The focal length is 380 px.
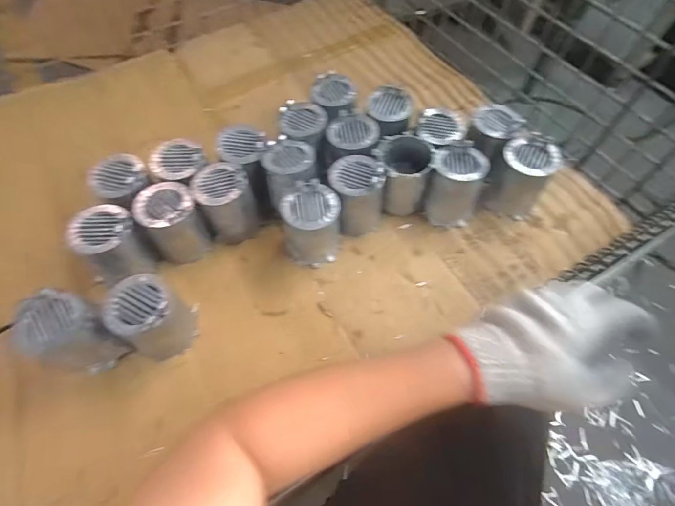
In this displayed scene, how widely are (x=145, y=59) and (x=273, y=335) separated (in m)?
0.73

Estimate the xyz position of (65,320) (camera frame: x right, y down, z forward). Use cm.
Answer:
(-35.5, 8.8, 49.0)

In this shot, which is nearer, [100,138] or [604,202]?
[604,202]

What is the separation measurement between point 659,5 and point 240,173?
1.991ft

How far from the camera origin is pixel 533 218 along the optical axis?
0.68 metres

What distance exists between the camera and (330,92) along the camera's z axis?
0.67 m

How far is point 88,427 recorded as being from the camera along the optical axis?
1.717 ft

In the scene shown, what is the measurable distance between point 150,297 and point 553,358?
0.47 metres

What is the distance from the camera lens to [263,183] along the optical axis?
25.07 inches

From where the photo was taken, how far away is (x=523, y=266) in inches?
25.16

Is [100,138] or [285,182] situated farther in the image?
[100,138]

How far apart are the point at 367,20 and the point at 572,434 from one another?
42.58 inches

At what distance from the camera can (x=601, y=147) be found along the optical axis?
669 mm

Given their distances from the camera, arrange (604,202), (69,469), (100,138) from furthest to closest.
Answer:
1. (100,138)
2. (604,202)
3. (69,469)

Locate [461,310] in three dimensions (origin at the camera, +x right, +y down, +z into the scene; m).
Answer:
(0.197, 0.092, 0.599)

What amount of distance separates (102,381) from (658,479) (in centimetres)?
109.5

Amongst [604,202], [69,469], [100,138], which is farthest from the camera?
[100,138]

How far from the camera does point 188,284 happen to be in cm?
62.2

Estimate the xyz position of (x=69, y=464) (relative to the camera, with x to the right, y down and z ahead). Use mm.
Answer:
(-357, 282, 499)

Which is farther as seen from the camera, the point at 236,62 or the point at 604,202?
the point at 236,62

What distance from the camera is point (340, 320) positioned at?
0.60 m

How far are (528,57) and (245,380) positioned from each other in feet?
2.48

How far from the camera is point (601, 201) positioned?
67.5 centimetres
